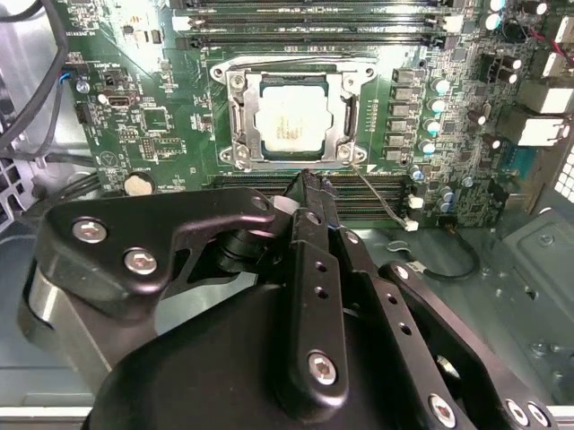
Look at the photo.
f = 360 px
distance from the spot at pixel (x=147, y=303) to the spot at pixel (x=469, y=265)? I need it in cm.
As the crow flies, the spot at pixel (x=147, y=303) to the spot at pixel (x=469, y=265) is 23.7 centimetres.
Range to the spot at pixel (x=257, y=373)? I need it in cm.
Along the camera's viewing axis, the spot at pixel (x=257, y=373) is 6.4 centimetres out.
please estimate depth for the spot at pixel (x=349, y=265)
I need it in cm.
The spot at pixel (x=349, y=265) is at a depth of 10.7 centimetres.
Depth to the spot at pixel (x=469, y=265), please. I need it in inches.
Relative to the camera, the spot at pixel (x=469, y=265) sits at a depth of 9.7 inches.
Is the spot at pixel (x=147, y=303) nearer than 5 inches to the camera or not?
Yes.
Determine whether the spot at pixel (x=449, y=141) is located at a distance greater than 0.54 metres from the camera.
No.
